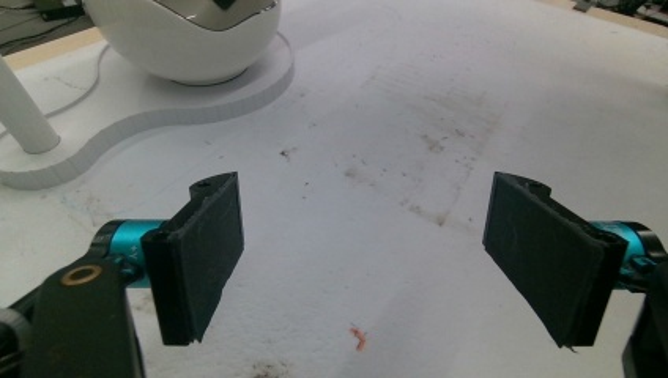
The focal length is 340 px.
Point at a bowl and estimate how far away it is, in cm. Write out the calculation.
Pixel: (180, 38)
Endpoints: (109, 42), (270, 42)
Span in pixels = 270 - 109 = 161 px
Actual span ≈ 11.1 cm
Distance from the camera = focal length * actual span / span in pixels = 340 * 11.1 / 161 = 23.4 cm
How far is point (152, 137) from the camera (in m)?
0.254
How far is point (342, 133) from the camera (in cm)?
27.3
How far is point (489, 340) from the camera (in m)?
0.175
